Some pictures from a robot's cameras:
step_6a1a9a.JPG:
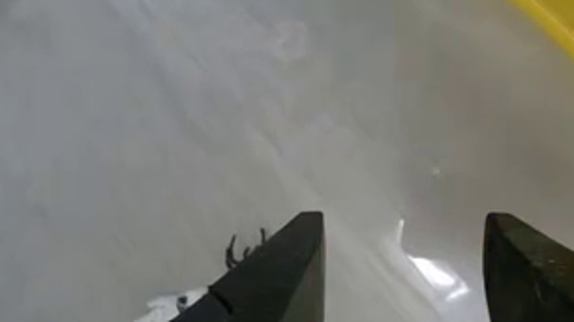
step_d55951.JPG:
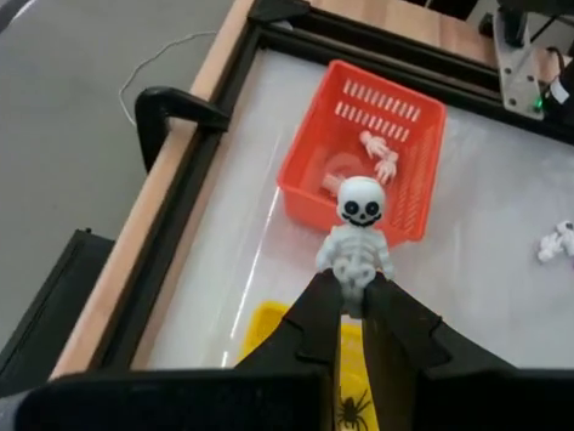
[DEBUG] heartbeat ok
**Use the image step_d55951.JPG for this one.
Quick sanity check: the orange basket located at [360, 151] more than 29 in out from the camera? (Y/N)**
N

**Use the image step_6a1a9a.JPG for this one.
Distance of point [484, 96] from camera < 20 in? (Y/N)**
Y

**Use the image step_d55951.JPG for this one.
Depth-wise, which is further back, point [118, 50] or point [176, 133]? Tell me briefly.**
Looks like point [118, 50].

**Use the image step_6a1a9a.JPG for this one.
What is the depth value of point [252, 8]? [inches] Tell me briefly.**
Depth: 10.2 in.

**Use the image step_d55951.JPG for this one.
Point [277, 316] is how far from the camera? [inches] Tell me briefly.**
Roughly 9.2 in from the viewpoint.

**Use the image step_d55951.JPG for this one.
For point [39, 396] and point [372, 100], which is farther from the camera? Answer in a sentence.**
Point [372, 100] is the more distant one.

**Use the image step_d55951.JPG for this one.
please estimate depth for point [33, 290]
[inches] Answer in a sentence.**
It's roughly 41.0 in from the lens.

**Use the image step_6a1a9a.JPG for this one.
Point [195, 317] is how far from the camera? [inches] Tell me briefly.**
Depth: 2.8 in.

